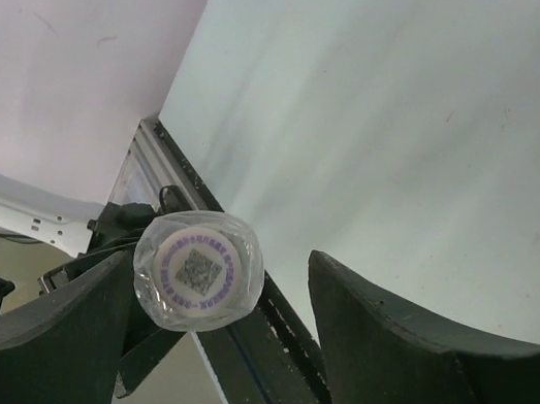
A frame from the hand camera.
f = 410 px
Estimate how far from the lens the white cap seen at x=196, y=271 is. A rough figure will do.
16 cm.
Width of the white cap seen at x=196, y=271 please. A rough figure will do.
4 cm.
